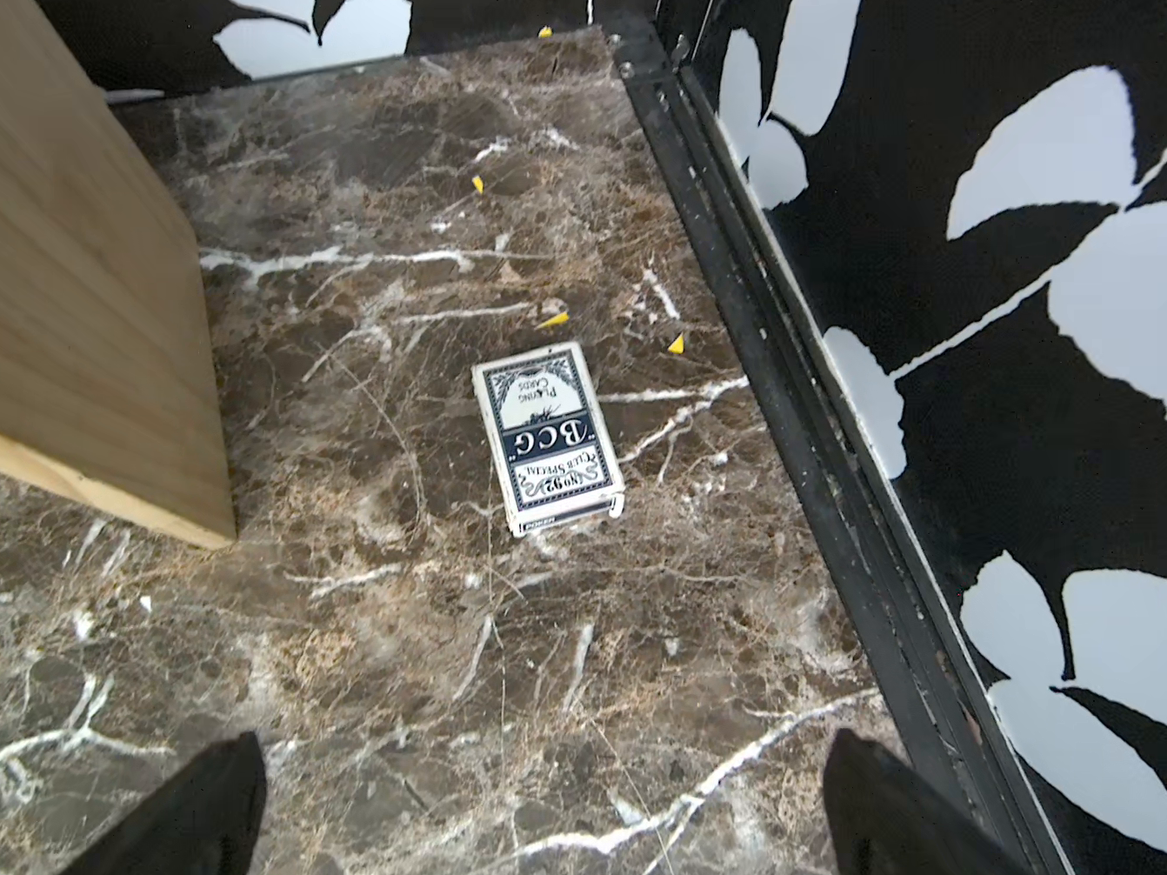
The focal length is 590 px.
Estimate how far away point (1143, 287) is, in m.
0.25
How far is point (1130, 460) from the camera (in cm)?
26.8
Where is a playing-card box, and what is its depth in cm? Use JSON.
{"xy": [548, 434], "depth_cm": 32.8}
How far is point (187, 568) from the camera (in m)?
0.31
